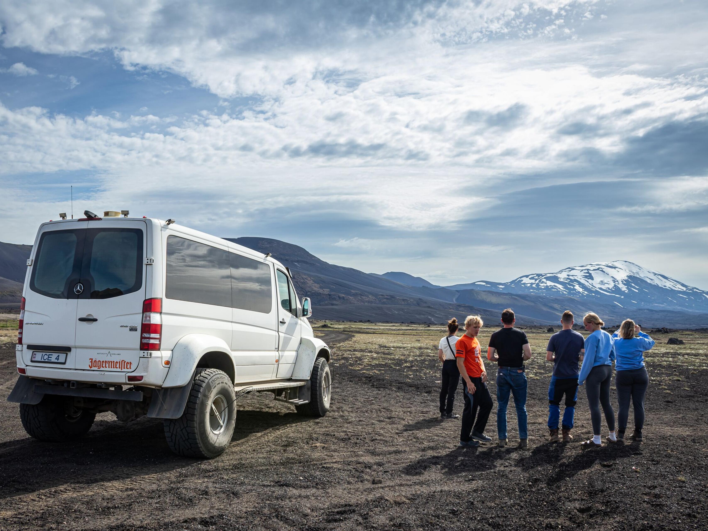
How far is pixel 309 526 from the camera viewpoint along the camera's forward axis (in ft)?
15.8

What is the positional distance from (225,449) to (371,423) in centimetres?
329

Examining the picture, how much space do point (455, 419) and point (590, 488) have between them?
4875 mm

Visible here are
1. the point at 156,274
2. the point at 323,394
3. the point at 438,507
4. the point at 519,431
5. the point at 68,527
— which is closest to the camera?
the point at 68,527

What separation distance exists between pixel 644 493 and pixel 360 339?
43521 millimetres

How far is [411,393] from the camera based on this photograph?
1515cm

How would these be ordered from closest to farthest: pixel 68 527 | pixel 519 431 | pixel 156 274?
pixel 68 527 < pixel 156 274 < pixel 519 431

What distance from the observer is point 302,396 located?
34.0ft

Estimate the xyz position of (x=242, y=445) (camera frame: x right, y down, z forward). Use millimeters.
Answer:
(-1702, 2736, 8193)

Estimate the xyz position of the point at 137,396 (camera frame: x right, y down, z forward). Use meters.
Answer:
(-2.60, 1.57, 6.46)

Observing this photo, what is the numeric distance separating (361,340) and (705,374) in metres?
28.2

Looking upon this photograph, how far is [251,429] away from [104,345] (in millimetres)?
3796

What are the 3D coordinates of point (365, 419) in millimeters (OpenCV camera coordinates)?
(227, 3046, 10682)

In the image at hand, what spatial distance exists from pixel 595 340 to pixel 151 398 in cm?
654

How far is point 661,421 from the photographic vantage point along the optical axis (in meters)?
11.4

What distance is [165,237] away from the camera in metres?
6.86

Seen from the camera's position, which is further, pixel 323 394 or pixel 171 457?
pixel 323 394

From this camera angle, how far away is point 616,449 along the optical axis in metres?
8.02

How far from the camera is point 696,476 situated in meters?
6.55

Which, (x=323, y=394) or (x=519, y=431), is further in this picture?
(x=323, y=394)

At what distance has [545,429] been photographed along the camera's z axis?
32.2 feet

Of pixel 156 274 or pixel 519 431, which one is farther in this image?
pixel 519 431

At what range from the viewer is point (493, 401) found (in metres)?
15.0
